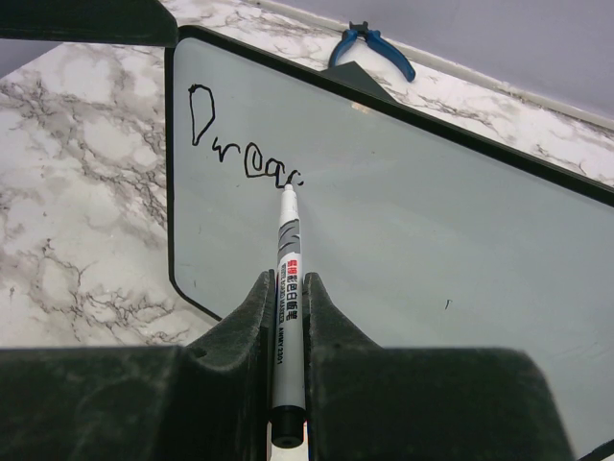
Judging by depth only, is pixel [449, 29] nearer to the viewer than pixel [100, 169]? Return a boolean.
false
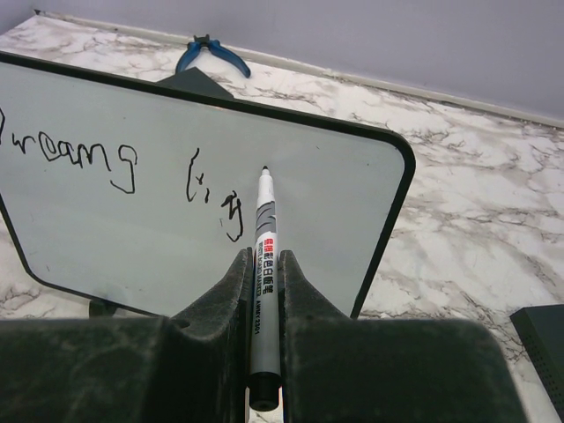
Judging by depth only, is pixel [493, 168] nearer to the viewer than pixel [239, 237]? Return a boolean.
false
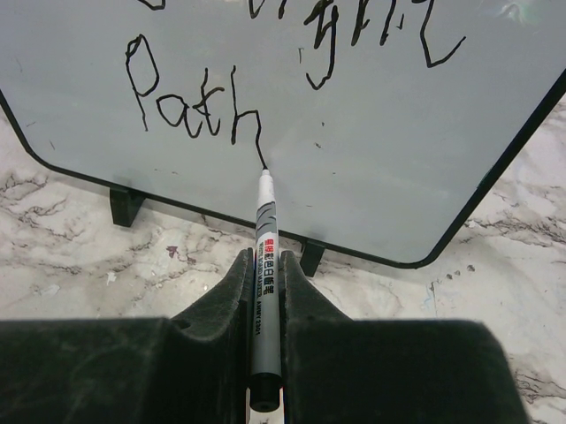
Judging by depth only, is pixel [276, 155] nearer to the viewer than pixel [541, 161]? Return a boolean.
true
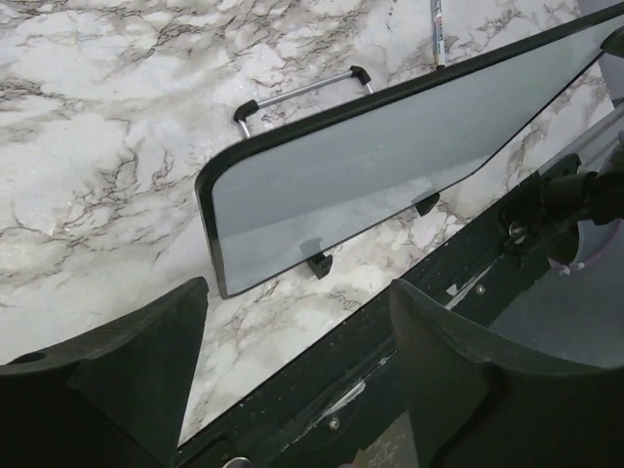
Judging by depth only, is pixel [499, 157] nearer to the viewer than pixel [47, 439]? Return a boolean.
false
